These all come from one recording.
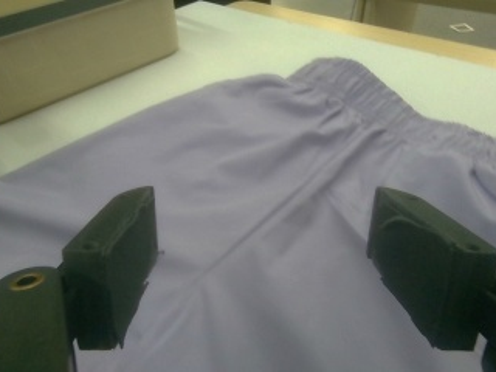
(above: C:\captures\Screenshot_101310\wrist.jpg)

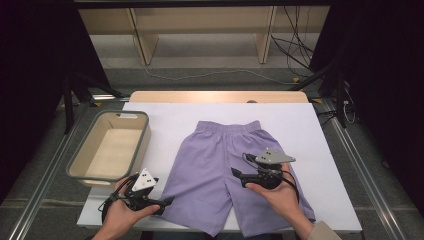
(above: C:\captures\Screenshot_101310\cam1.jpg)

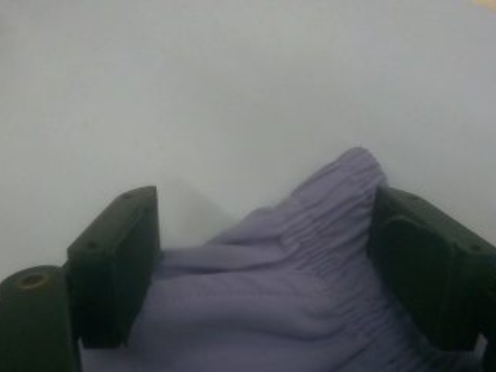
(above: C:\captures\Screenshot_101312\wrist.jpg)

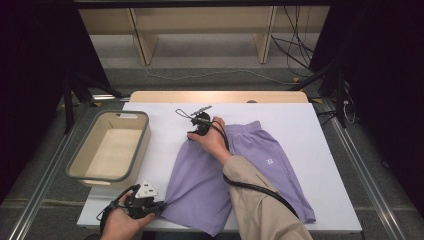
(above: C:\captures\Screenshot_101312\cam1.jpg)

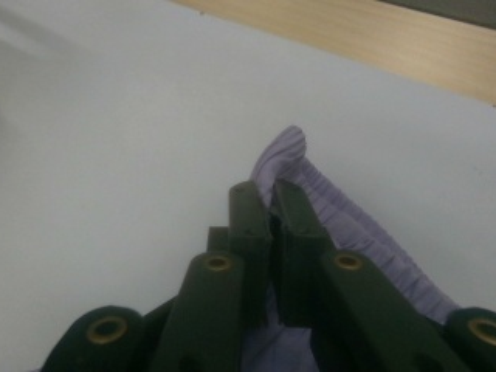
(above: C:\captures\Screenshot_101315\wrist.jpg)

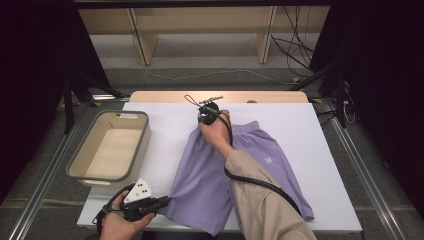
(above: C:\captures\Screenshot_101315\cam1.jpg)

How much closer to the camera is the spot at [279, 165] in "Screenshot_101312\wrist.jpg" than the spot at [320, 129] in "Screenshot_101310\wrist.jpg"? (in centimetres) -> 16 cm
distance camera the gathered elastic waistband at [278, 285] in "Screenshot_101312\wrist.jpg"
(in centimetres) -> 9 cm
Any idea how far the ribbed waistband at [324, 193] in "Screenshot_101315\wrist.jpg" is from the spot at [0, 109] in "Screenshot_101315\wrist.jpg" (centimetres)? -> 21 cm
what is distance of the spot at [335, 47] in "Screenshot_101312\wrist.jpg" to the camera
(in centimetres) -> 15 cm
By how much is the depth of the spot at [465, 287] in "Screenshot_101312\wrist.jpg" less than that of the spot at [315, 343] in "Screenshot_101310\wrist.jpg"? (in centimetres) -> 9 cm
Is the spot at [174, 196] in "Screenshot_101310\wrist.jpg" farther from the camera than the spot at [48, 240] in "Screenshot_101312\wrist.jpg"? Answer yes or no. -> yes
